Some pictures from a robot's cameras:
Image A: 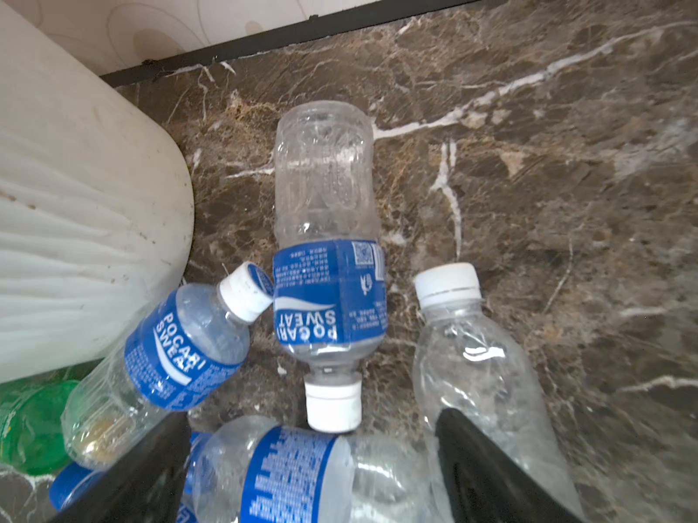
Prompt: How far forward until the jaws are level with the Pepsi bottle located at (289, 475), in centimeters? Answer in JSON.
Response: {"answer_cm": 2.3}

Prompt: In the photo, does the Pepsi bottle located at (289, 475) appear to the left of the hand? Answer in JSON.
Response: {"answer": true}

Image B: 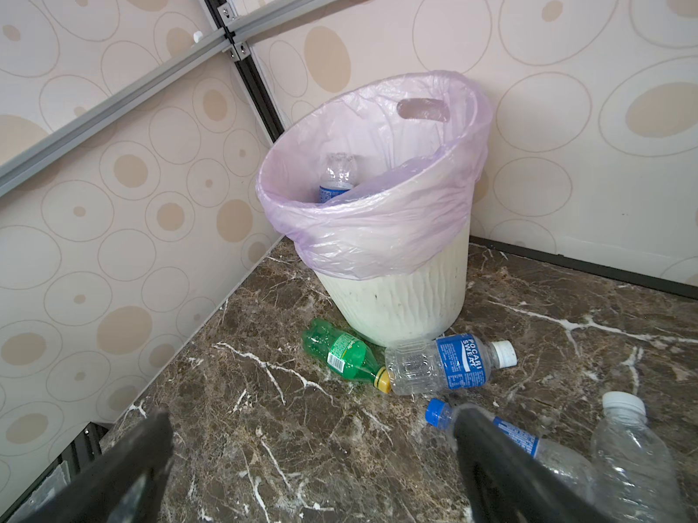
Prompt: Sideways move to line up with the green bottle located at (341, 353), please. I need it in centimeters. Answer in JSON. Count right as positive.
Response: {"right_cm": 4.6}

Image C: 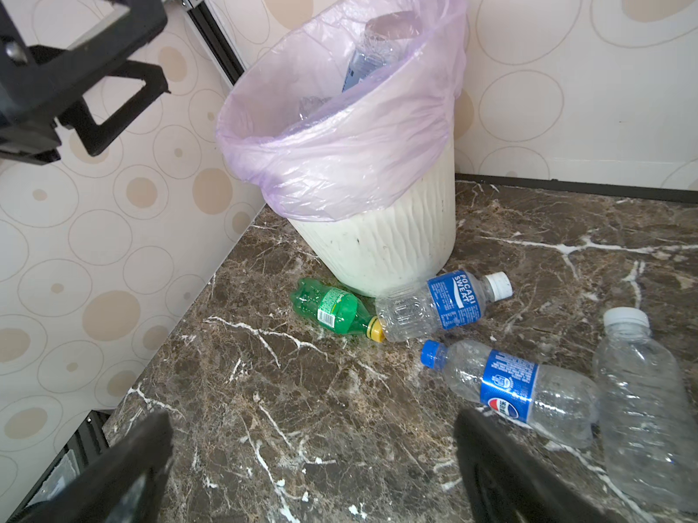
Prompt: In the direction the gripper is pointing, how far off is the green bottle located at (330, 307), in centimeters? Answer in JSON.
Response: {"answer_cm": 28.8}

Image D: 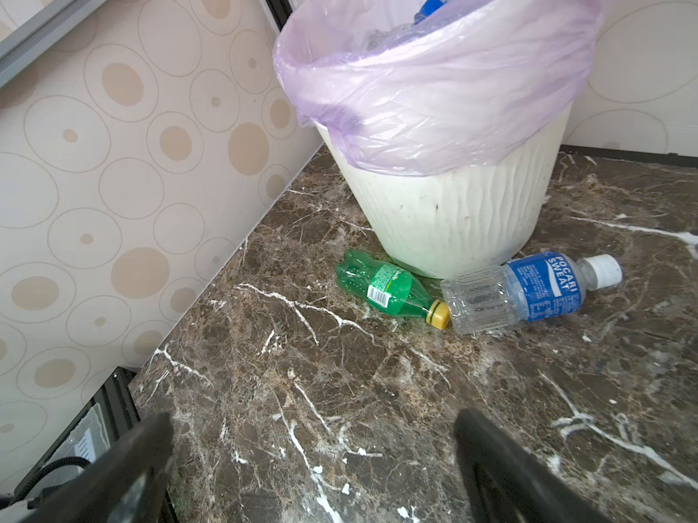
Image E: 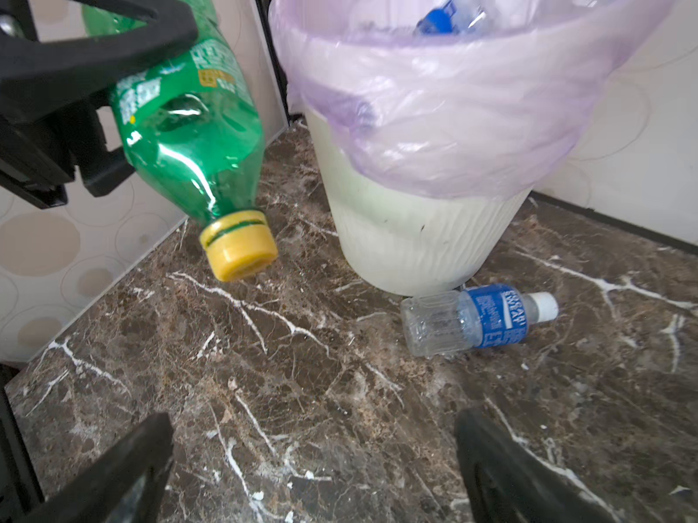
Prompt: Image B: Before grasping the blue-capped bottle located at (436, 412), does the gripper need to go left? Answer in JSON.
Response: {"answer": false}

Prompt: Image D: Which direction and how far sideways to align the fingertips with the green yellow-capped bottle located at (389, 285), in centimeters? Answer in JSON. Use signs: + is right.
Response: {"right_cm": 9.9}

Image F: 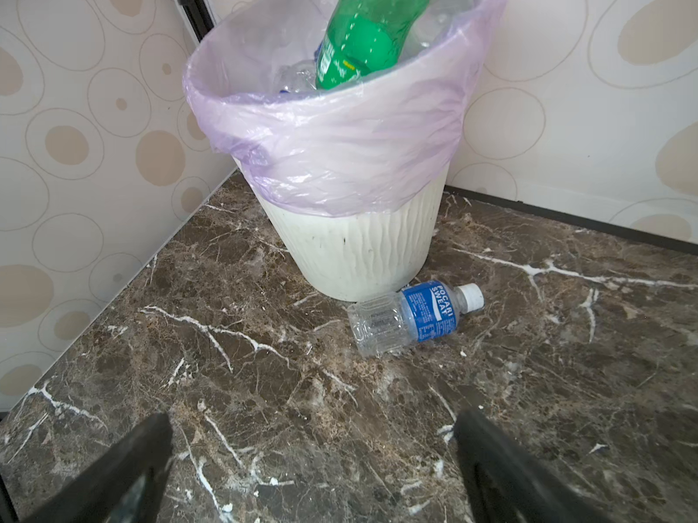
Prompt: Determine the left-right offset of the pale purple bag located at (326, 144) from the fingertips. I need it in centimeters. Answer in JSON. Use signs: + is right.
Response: {"right_cm": 1.1}

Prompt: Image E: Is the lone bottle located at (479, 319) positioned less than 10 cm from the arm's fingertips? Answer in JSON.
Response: {"answer": false}

